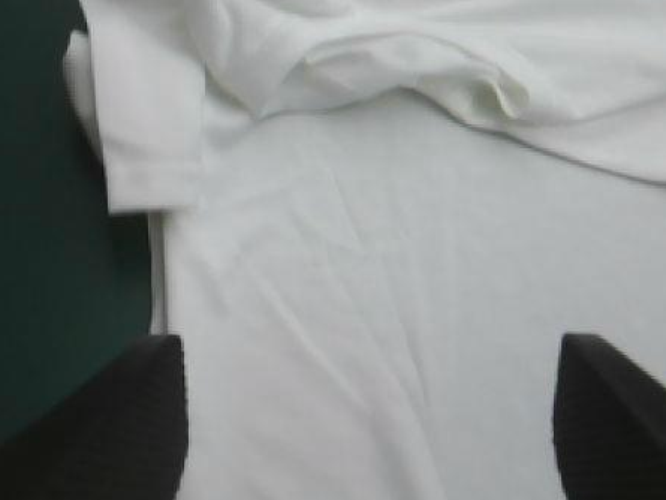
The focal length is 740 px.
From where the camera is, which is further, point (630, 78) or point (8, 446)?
point (630, 78)

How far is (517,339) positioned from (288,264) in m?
0.117

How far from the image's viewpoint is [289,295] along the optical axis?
345 millimetres

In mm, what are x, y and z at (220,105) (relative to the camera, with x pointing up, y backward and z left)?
(74, -375, 57)

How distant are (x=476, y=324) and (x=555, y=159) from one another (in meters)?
0.116

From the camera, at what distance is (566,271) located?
381mm

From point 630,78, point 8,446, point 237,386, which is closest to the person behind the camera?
point 8,446

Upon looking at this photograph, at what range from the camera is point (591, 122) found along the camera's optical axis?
1.398 feet

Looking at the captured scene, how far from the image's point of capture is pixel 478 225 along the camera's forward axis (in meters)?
0.383

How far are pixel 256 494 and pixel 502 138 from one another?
227 mm

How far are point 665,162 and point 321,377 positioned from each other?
0.804 feet

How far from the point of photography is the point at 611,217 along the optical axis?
0.401 m

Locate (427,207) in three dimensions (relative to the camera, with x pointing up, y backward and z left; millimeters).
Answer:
(22, -381, -49)

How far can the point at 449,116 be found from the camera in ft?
1.342

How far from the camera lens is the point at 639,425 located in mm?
88

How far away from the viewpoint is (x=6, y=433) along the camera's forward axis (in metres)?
0.304

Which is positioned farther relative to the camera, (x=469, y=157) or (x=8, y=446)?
(x=469, y=157)

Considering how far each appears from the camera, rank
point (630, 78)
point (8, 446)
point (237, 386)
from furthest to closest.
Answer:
1. point (630, 78)
2. point (237, 386)
3. point (8, 446)

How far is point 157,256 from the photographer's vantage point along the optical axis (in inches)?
13.56

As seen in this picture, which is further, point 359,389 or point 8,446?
point 359,389

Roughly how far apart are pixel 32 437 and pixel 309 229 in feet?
0.912

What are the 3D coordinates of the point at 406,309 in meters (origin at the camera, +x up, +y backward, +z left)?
(-0.028, -0.356, -0.035)

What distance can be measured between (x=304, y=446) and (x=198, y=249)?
0.100 meters
